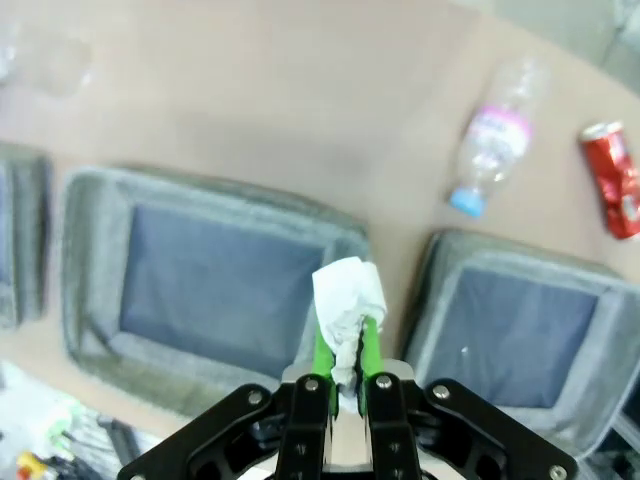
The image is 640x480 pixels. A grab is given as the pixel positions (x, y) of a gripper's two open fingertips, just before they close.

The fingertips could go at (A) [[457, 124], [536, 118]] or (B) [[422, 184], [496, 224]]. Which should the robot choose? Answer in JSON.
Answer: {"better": "A", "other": "off_balance"}

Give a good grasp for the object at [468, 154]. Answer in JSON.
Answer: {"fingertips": [[479, 101], [515, 170]]}

